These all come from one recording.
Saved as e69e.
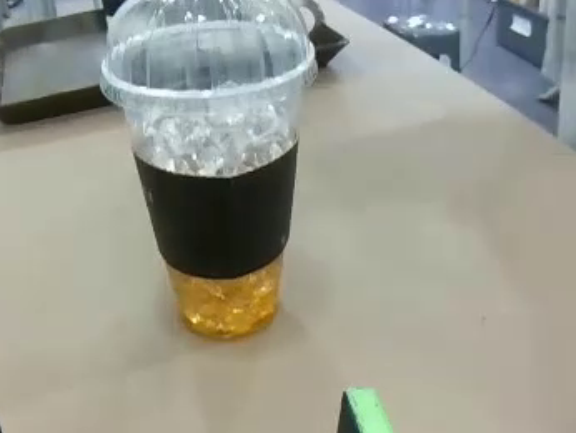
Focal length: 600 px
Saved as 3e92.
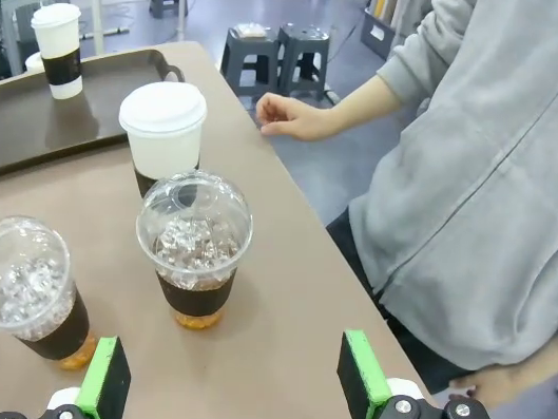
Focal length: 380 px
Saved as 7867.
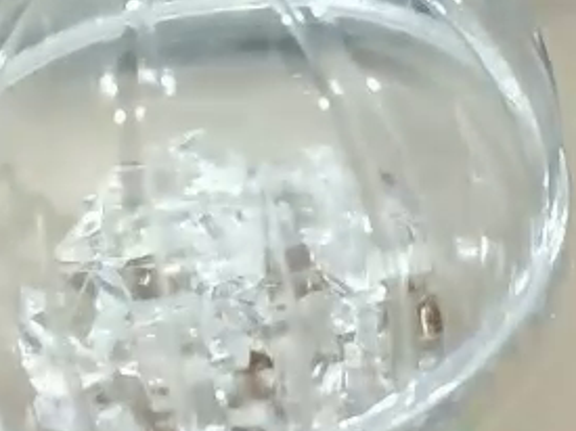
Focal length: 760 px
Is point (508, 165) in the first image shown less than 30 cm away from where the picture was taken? no
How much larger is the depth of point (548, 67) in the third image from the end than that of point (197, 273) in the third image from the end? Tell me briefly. Around 250.2 cm, I think.
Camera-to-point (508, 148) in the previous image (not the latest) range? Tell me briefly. Roughly 33.9 cm from the viewpoint.
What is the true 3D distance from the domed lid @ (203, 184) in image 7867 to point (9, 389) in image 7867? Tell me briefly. approx 3.0 cm
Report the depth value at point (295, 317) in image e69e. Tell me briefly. Around 32.7 cm.
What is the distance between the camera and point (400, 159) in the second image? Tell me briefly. That's 51.1 cm.
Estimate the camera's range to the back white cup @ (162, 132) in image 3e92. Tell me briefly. It's roughly 34.3 cm from the lens.
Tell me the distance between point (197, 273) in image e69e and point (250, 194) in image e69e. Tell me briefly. Approximately 5.2 cm.
